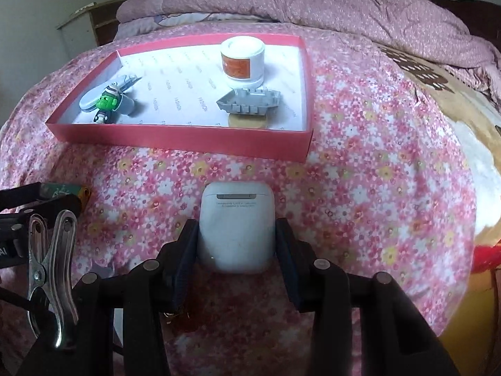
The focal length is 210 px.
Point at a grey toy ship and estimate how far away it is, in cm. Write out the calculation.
Pixel: (250, 101)
Endpoints: (218, 99), (280, 103)
Size in pixels = √((280 − 218)² + (103 − 99)²) = 62 px
Real size ≈ 5.1 cm
Depth = focal length × real size ÷ size in pixels = 210 × 5.1 ÷ 62 = 17.3 cm
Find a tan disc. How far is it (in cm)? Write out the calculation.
Pixel: (248, 121)
Endpoints: (228, 120), (267, 122)
Size in pixels = √((267 − 228)² + (122 − 120)²) = 39 px
Real size ≈ 3.1 cm
Depth = focal length × real size ÷ size in pixels = 210 × 3.1 ÷ 39 = 16.7 cm
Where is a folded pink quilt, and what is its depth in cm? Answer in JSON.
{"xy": [306, 1], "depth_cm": 52.5}
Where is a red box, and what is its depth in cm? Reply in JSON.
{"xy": [181, 138], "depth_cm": 15.2}
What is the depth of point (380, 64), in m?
0.248
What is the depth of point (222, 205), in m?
0.115
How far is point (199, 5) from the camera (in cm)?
61.1
